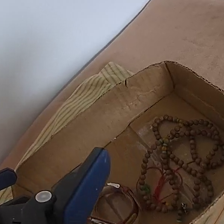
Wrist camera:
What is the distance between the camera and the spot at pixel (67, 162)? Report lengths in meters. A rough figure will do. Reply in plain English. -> Estimated at 0.30 metres.
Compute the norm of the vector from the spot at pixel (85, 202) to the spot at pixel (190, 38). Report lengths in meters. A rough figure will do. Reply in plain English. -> Just about 0.37 metres.
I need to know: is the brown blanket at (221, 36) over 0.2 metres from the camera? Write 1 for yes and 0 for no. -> 1
